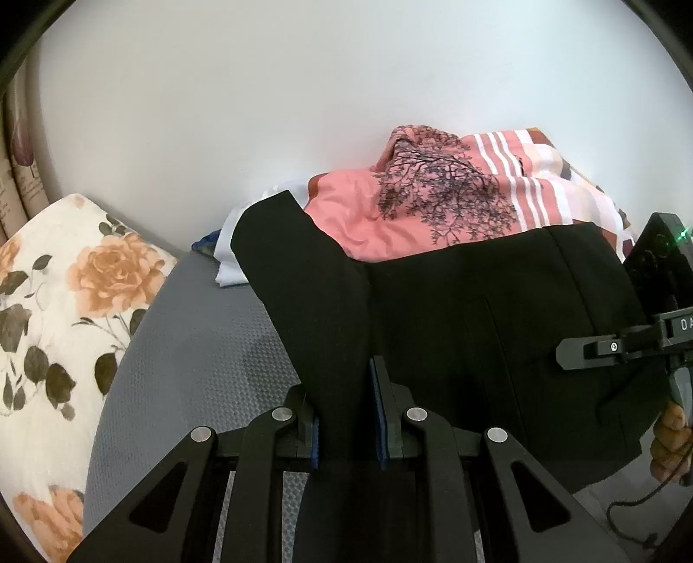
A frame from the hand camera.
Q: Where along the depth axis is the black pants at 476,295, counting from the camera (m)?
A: 0.154 m.
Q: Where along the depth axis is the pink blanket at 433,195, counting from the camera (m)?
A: 0.284 m.
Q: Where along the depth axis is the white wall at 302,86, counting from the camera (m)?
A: 0.295 m.
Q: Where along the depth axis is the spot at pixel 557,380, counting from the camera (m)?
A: 0.113 m.
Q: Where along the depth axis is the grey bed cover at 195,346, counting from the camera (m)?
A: 0.263 m.
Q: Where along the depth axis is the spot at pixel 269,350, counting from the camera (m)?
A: 0.263 m.
